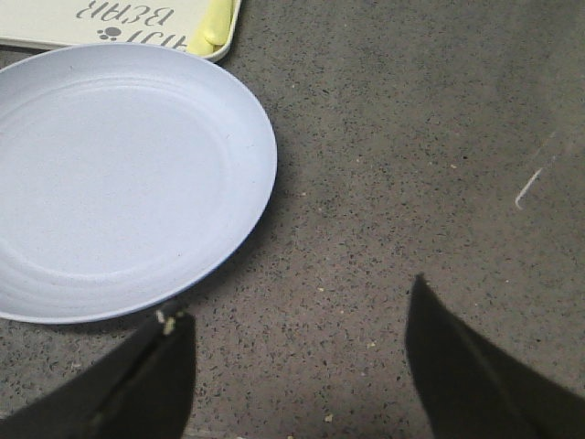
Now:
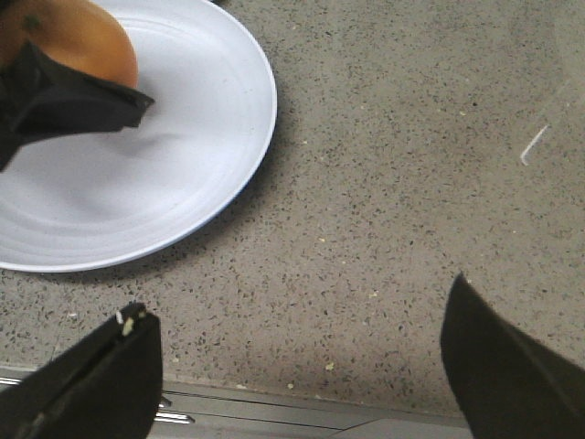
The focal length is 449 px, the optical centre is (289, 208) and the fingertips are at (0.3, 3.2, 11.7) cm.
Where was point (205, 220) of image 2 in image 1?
[208, 271]
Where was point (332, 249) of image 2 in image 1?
[330, 298]
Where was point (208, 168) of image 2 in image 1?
[211, 219]
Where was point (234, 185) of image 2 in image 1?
[236, 235]
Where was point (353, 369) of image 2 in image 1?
[352, 421]
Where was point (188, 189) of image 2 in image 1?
[192, 240]
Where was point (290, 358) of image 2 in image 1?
[289, 410]
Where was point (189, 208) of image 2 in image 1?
[193, 258]
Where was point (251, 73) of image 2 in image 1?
[253, 129]
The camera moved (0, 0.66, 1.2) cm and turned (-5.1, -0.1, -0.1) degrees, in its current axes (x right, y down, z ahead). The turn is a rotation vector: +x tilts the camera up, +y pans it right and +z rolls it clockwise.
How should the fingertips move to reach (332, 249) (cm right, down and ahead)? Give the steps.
In image 1: (330, 298)
Lens distortion: small
With the camera's turn undone = (330, 298) rotated by (5.1, 0.1, 0.1) degrees = (330, 257)
Disparity in y = 257 − 249 = 8 px, too small to triangulate
Depth ≈ 27.0 cm
Right of the camera = (x − centre x) × depth / focal length = (332 − 289) × 27.0 / 449 = 2.6 cm
Down from the camera = (y − centre y) × depth / focal length = (249 − 208) × 27.0 / 449 = 2.5 cm
Offset = (right, down, depth) − fingertips = (2.6, 2.5, 27.0) − (0.3, 3.2, 11.7) = (2.3, -0.7, 15.3) cm
Would the fingertips close on that exact spot? no
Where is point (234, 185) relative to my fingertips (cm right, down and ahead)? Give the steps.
In image 1: (236, 235)
Lens distortion: small, but the point shifts too little to triangulate reliably
Depth ≈ 25.9 cm
Right of the camera = (x − centre x) × depth / focal length = (234 − 289) × 25.9 / 449 = -3.2 cm
Down from the camera = (y − centre y) × depth / focal length = (185 − 208) × 25.9 / 449 = -1.3 cm
Offset = (right, down, depth) − fingertips = (-3.2, -1.3, 25.9) − (0.3, 3.2, 11.7) = (-3.5, -4.5, 14.2) cm
Would the fingertips close on that exact spot? no
